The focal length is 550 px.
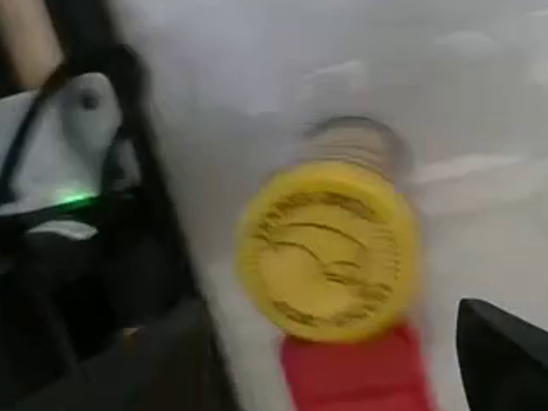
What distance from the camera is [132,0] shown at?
0.793 ft

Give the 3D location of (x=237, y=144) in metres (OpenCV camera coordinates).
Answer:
(-0.016, -0.027, 0.249)

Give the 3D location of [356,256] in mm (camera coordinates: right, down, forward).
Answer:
(24, 15, 156)

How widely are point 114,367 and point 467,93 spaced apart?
0.623 ft

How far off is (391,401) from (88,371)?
0.129 metres

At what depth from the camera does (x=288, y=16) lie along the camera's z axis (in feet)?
0.750

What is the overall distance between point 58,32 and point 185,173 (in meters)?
0.080

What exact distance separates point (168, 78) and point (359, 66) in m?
0.085

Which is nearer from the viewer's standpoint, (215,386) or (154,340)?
(154,340)

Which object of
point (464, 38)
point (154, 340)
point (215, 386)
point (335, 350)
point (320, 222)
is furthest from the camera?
point (215, 386)

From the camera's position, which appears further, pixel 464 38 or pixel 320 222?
pixel 464 38

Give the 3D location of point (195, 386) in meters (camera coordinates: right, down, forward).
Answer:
(-0.013, 0.031, 0.092)

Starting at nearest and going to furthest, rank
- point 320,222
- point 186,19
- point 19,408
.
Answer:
1. point 19,408
2. point 320,222
3. point 186,19

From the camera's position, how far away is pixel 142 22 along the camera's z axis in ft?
0.798

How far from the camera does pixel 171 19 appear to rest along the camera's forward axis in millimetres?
240

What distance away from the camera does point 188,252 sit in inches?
10.61

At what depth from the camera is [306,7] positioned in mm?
226

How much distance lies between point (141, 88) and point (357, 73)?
0.098 metres

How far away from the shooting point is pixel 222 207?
26.0 cm

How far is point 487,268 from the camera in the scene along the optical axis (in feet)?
0.784

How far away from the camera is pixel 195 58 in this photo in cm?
24.2

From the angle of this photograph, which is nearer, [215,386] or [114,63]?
[114,63]

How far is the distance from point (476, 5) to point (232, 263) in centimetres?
15.4
